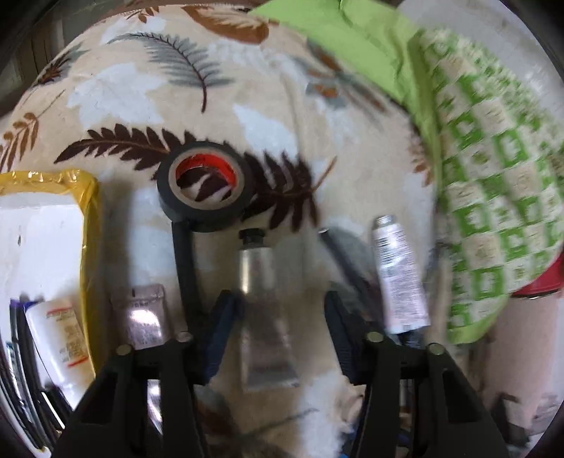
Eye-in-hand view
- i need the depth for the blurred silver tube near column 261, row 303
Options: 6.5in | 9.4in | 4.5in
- 4.5in
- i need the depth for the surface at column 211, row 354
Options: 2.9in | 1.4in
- 2.9in
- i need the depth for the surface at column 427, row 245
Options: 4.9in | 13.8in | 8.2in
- 8.2in
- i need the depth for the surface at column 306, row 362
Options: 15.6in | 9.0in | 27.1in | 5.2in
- 5.2in
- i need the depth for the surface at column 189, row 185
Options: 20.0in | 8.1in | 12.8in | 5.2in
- 5.2in
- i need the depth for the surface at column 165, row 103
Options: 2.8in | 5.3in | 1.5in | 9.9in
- 5.3in
